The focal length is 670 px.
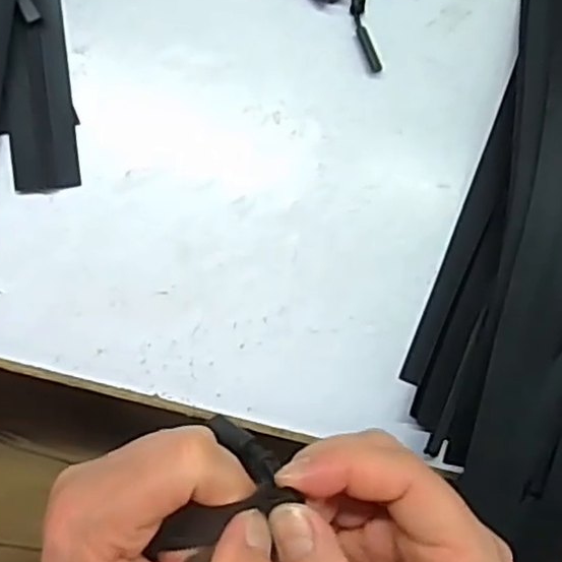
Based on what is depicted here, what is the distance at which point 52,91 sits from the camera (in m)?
0.316

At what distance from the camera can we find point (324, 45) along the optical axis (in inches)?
13.77

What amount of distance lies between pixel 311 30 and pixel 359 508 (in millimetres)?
235

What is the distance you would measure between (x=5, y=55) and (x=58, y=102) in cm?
3.1

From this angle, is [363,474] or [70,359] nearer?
[363,474]

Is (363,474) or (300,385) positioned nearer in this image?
(363,474)

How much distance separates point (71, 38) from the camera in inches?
12.64

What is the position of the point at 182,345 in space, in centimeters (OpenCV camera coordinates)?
(-4.9, 3.1, 32.6)

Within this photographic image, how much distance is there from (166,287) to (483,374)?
16.0 centimetres

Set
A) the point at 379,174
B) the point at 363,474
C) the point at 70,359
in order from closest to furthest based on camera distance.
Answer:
1. the point at 363,474
2. the point at 70,359
3. the point at 379,174

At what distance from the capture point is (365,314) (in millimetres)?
350

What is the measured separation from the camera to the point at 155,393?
0.323m

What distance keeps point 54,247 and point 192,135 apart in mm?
88

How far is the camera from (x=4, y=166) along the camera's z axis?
309 mm

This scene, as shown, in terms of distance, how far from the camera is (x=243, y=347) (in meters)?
0.333

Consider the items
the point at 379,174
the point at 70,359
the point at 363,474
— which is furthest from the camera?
the point at 379,174

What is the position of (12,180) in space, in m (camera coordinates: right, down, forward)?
(-0.128, -0.048, 0.311)

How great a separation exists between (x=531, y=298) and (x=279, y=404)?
13.3cm

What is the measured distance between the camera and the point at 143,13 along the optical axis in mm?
332

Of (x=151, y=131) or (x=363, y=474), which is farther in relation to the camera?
(x=151, y=131)

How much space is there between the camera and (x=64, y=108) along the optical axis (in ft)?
1.044

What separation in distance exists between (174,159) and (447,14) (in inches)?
6.68

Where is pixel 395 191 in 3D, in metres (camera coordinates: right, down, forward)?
(0.059, -0.048, 0.357)
